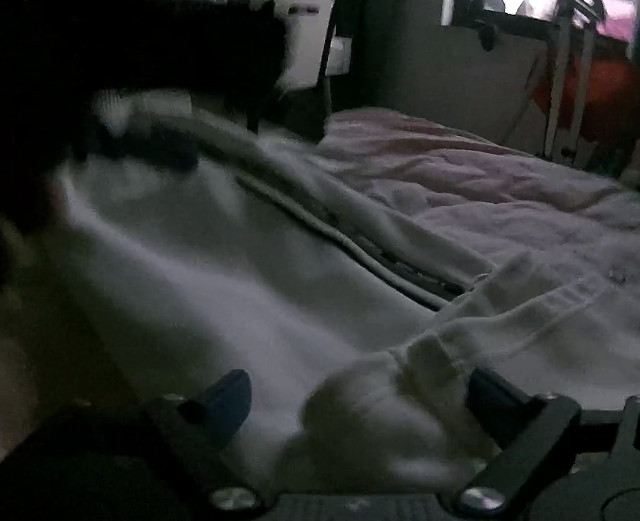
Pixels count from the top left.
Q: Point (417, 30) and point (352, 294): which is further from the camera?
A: point (417, 30)
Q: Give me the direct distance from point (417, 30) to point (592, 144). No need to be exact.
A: approx. 3 feet
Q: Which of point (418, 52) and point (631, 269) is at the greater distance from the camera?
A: point (418, 52)
